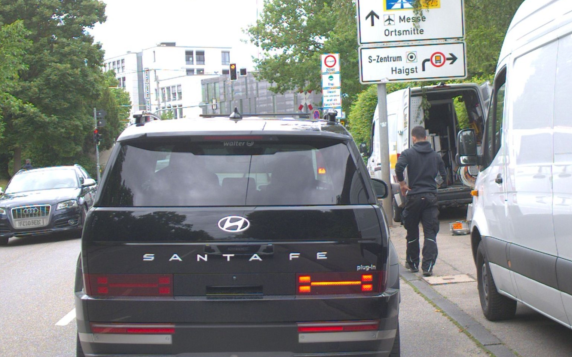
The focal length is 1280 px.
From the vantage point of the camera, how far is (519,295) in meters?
9.81

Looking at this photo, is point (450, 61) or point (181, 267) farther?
point (450, 61)

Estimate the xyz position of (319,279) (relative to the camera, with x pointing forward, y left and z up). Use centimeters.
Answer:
(671, -18, -53)

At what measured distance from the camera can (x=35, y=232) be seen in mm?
23842

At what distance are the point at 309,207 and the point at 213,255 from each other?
571 millimetres

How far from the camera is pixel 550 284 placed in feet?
27.7

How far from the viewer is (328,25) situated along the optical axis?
64054 mm

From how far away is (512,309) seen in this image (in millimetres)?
10512

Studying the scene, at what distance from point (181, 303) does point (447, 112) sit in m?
20.7

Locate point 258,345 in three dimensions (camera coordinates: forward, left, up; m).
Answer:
(6.83, 0.15, -0.89)

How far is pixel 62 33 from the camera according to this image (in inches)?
2587

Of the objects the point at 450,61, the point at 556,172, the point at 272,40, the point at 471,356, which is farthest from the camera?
the point at 272,40

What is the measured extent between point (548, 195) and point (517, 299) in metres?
1.77

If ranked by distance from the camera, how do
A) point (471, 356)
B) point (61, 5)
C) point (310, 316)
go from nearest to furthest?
point (310, 316)
point (471, 356)
point (61, 5)

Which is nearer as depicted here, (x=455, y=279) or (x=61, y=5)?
(x=455, y=279)

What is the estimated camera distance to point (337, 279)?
265 inches

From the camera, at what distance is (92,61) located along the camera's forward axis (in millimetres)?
63635

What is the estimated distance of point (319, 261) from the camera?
6668 mm

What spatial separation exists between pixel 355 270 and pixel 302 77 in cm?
6028

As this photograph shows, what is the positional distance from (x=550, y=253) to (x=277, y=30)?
55.2 meters

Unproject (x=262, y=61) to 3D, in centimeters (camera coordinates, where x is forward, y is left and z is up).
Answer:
(6588, 121, 599)

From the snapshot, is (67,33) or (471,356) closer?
(471,356)

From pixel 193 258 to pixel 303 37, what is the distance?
5757 centimetres
